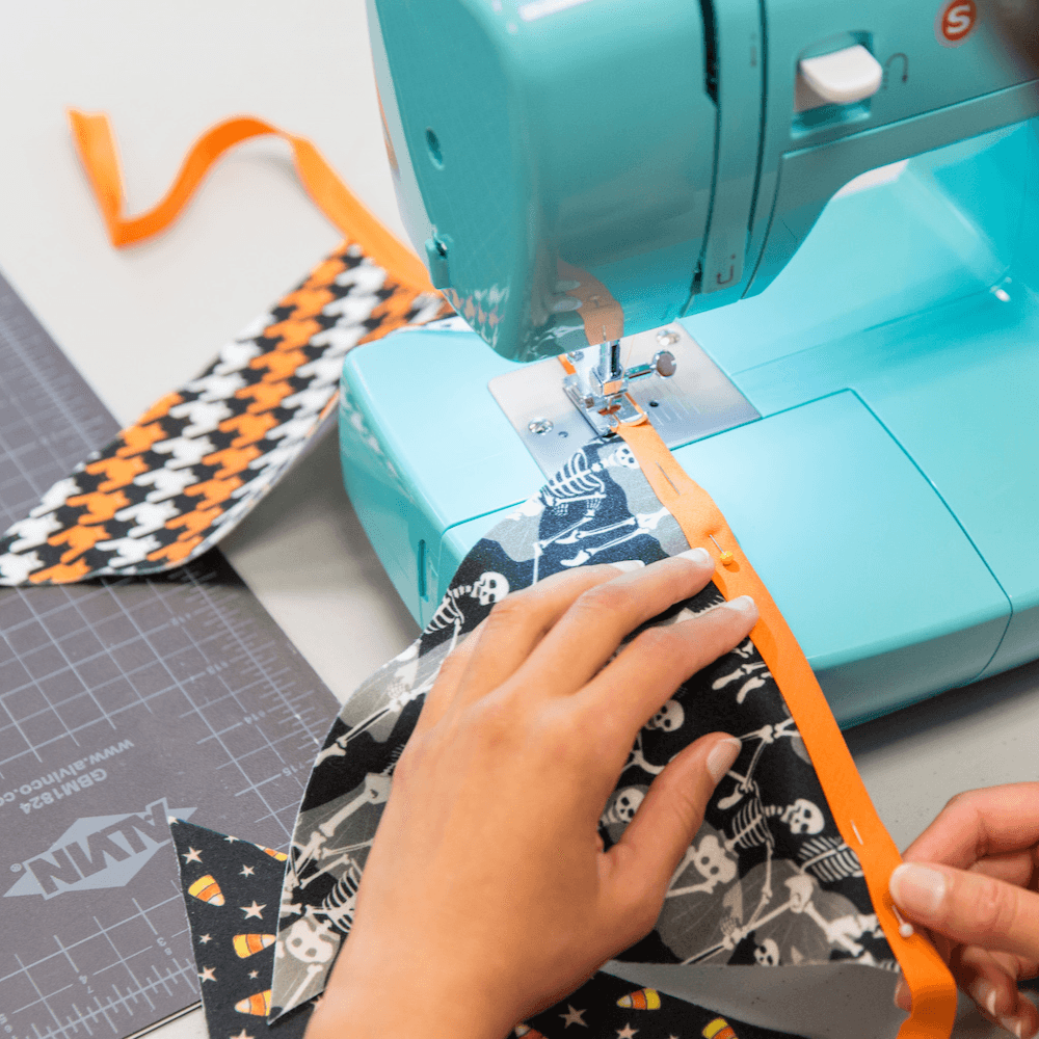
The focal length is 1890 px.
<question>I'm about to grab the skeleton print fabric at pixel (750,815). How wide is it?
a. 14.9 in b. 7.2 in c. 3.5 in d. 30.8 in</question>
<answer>b</answer>
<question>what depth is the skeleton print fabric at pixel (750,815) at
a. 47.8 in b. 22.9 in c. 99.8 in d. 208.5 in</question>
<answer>b</answer>
